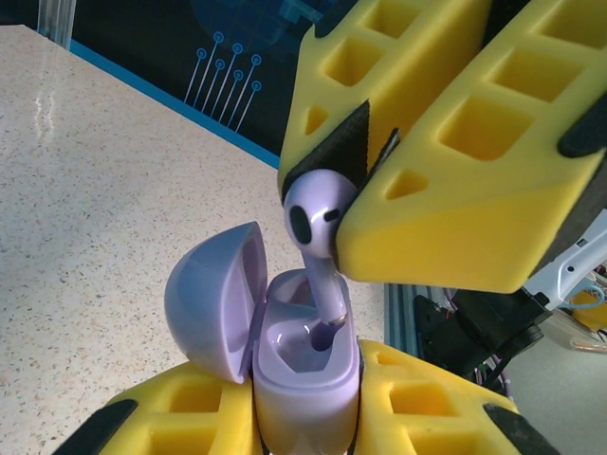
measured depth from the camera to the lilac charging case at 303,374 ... 6 cm
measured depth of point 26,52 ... 55 cm
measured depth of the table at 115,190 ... 42 cm
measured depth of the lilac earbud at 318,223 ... 6 cm
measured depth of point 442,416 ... 6 cm
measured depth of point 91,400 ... 25 cm
